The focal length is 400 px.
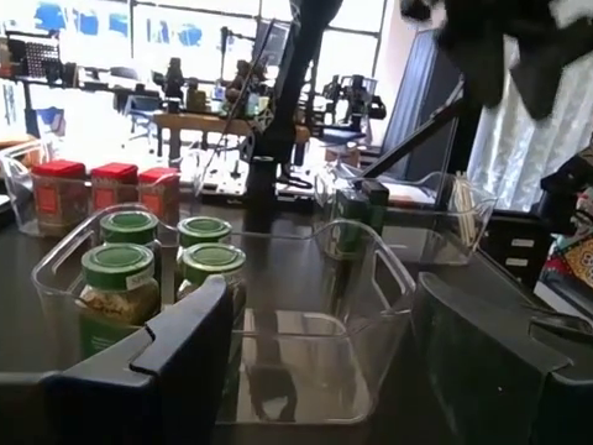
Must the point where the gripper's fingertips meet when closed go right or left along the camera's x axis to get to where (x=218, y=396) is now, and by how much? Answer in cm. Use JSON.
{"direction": "left", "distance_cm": 2.4}

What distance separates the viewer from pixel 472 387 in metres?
0.08

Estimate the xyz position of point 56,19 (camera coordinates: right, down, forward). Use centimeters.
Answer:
(-187.0, -158.1, 303.5)

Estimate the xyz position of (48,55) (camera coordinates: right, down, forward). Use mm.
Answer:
(-1925, -1300, 3029)

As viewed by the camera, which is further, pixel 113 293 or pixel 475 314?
pixel 113 293

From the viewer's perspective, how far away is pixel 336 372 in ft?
0.90

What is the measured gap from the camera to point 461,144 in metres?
0.74

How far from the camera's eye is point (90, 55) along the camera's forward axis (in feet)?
10.26

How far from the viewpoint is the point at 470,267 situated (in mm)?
563

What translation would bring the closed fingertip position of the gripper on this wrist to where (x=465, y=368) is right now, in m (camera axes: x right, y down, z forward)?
(0.027, 0.009, -0.029)

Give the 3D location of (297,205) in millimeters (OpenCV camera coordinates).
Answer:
(0, -30, 717)

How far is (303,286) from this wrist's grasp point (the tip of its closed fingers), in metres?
0.30

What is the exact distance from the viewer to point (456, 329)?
0.08m

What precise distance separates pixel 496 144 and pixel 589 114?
56.1 centimetres

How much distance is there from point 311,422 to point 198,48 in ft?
11.04

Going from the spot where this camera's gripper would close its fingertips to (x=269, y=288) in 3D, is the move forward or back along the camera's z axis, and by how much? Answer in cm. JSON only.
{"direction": "forward", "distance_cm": 28.7}

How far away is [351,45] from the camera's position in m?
3.39

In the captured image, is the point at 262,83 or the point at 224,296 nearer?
the point at 224,296

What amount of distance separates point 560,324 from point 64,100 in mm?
3621

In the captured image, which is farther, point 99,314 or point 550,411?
point 99,314

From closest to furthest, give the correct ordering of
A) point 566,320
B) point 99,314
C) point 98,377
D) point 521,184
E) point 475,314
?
1. point 98,377
2. point 475,314
3. point 99,314
4. point 566,320
5. point 521,184

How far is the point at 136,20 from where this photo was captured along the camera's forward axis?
306.4 cm

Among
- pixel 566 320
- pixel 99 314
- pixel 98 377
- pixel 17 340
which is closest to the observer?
pixel 98 377

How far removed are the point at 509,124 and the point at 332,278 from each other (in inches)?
113.12

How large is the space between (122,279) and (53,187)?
32.4 cm

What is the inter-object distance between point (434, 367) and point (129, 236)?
0.22 meters

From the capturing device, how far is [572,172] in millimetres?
808
